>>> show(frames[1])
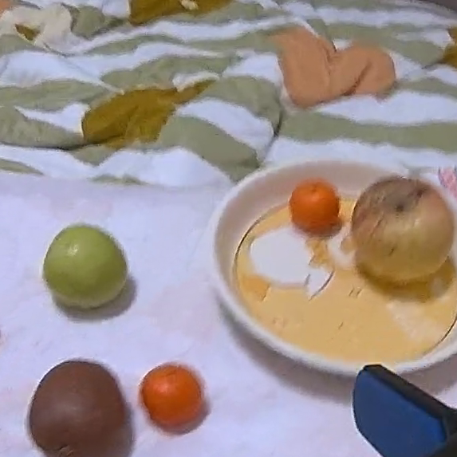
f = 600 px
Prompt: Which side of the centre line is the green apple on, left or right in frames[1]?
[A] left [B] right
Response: A

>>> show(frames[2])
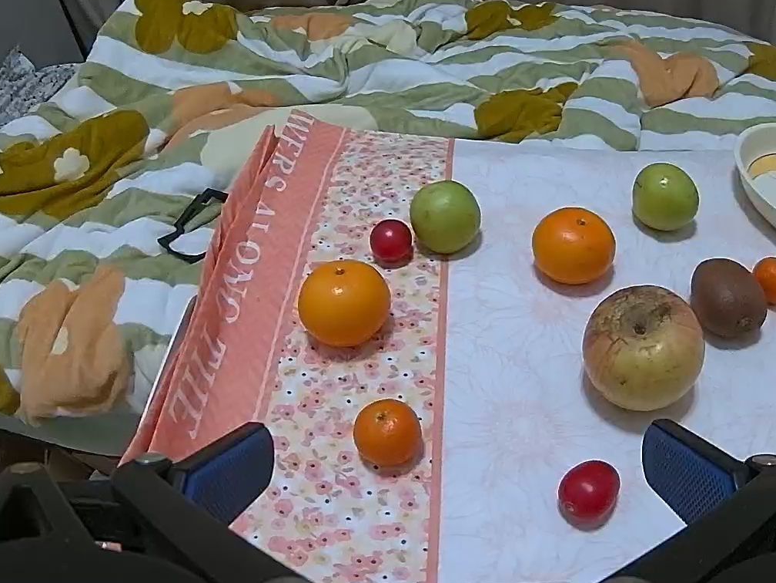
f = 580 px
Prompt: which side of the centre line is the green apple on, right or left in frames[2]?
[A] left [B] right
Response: B

